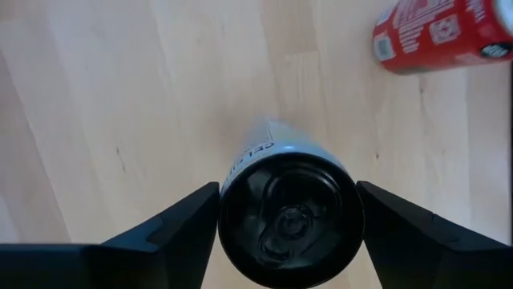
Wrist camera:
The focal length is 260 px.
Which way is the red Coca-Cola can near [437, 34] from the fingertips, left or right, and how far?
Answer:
From here, 0.100 m right.
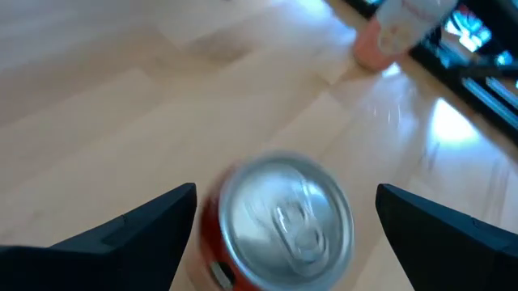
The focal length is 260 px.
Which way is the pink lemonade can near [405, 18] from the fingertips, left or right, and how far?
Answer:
From here, 0.155 m right.
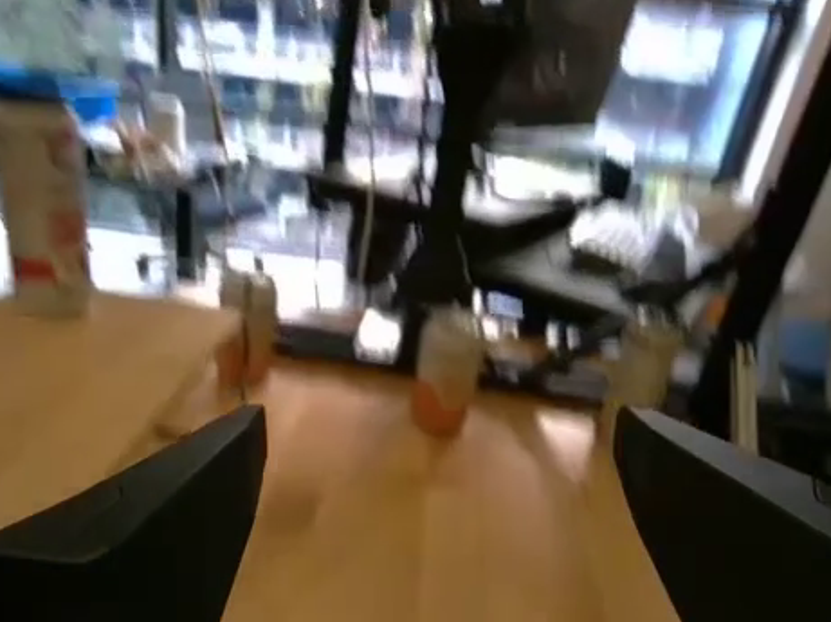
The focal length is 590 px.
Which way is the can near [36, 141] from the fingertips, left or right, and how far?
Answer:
From here, 0.246 m left.
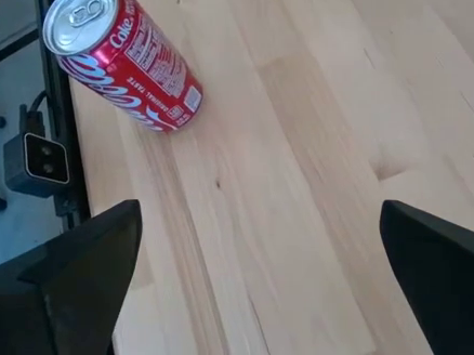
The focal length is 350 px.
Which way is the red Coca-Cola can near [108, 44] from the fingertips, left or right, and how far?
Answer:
From here, 0.084 m left.
